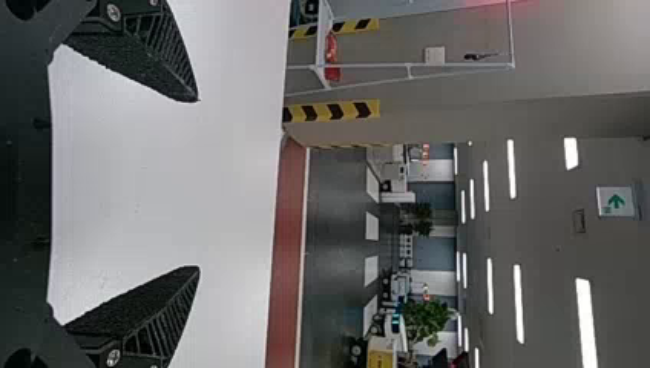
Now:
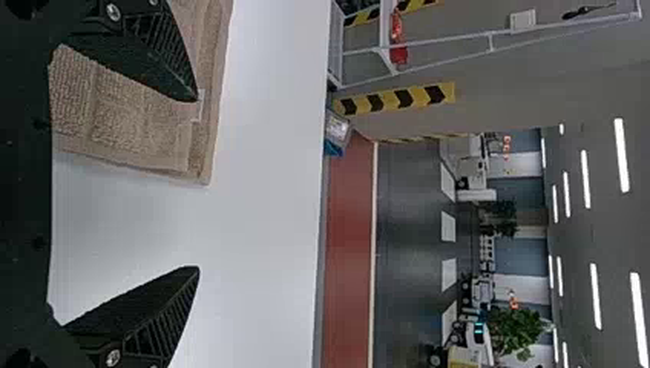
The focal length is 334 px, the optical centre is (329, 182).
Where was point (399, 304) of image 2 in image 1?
[325, 299]
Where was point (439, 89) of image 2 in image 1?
[366, 105]
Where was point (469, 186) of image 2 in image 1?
[392, 189]
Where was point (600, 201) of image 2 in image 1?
[495, 206]
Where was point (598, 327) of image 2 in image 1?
[490, 312]
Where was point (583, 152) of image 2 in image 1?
[485, 163]
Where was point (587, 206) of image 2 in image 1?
[487, 209]
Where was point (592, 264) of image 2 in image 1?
[488, 259]
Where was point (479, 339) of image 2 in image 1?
[395, 329]
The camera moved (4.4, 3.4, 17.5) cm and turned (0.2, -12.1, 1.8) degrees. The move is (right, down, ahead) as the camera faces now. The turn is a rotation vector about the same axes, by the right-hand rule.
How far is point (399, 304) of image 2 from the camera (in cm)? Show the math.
Match in image 1: (325, 299)
Lens distortion: small
With the camera's turn undone = (325, 299) rotated by (-0.2, 12.1, -1.8) degrees = (400, 302)
Parallax in y = 302 - 304 = -2 px, too small to triangulate
Estimated depth ≈ 360.8 cm
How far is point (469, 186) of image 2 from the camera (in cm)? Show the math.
Match in image 1: (392, 189)
Lens distortion: small
With the camera's turn undone = (392, 189) rotated by (-0.2, 12.1, -1.8) degrees = (469, 187)
Parallax in y = 187 - 186 = 1 px, too small to triangulate
Estimated depth ≈ 874.3 cm
